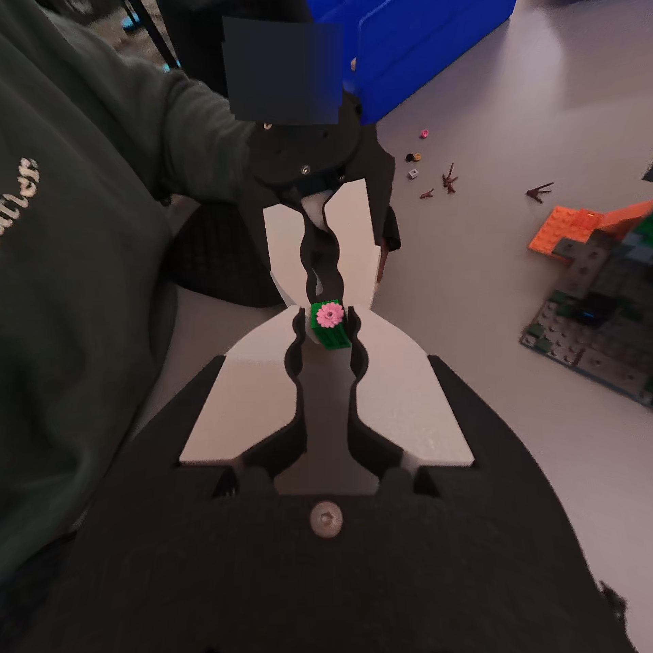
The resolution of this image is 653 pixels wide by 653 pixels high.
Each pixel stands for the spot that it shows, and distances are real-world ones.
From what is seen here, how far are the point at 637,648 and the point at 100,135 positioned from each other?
0.502 metres

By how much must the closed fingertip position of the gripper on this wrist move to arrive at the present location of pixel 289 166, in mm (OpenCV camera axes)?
(-23, -89, 24)

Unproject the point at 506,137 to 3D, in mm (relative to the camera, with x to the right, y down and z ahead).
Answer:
(187, -195, 284)

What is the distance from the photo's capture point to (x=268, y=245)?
174mm

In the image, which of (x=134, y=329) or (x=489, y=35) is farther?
(x=489, y=35)

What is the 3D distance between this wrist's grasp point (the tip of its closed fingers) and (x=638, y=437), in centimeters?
19.8

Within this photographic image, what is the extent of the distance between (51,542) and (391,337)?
301 mm

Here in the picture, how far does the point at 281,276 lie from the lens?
0.561 ft

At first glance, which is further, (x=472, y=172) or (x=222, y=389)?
(x=472, y=172)

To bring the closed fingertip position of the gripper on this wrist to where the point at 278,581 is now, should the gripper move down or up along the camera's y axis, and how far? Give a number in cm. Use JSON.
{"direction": "down", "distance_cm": 4.8}

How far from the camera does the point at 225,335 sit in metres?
0.267

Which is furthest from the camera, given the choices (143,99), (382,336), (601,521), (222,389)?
(143,99)

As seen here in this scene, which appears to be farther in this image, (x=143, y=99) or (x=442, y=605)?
(x=143, y=99)

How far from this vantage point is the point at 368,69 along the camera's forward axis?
0.947 feet

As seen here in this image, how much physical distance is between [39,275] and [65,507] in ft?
0.563

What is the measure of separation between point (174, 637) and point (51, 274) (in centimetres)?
25.3

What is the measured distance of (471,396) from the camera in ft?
0.260

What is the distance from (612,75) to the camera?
0.283 m

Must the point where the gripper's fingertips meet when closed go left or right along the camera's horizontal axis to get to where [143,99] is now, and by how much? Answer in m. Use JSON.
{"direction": "left", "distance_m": 0.200}

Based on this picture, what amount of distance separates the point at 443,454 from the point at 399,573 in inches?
1.08

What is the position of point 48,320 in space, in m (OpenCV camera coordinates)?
(-0.199, -0.004, 0.196)

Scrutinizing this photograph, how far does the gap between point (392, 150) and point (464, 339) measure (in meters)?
0.244

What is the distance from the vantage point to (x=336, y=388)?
8.60 inches

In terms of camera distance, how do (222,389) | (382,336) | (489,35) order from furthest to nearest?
(489,35) → (382,336) → (222,389)

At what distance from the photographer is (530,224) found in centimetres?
23.6

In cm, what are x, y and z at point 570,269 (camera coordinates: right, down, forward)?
(18.2, -4.2, 20.5)

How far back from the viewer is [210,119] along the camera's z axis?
0.295 meters
